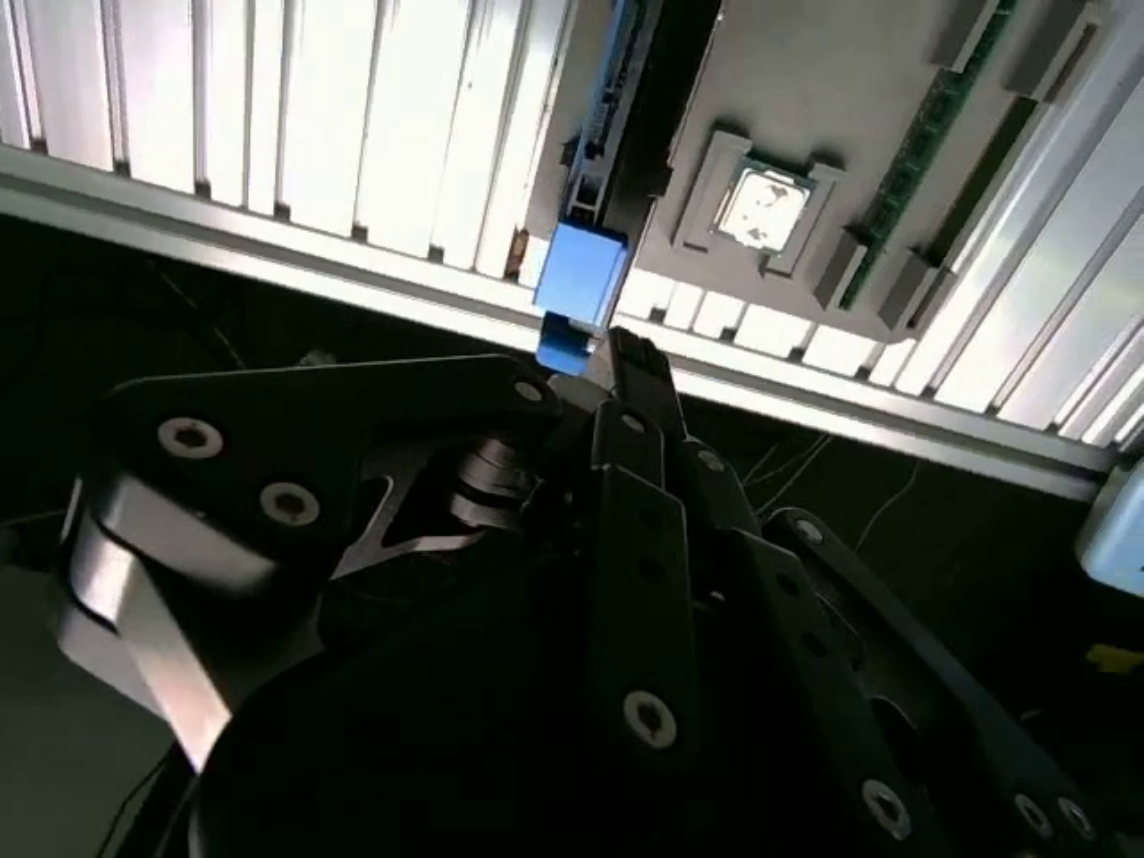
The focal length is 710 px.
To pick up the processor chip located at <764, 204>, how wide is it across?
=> ~34mm.
